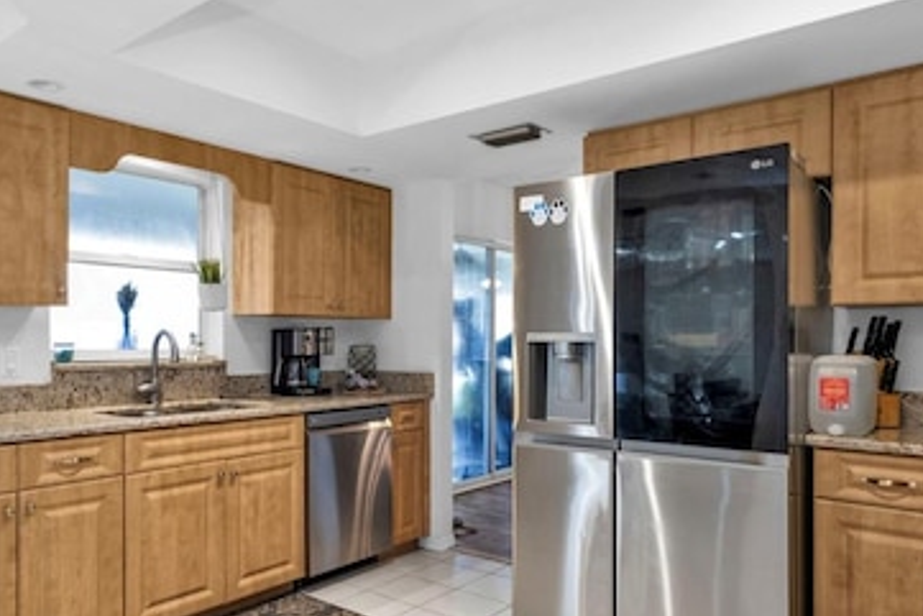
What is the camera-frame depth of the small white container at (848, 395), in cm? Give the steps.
Opposite edges: (843, 354), (843, 437)
Real span across the line of sight ≈ 28.8 cm
Span in pixels = 437 − 354 = 83 px
Focal length ≈ 710 px
Distance = focal length × real span ÷ span in pixels = 710 × 28.8 ÷ 83 = 246.4 cm
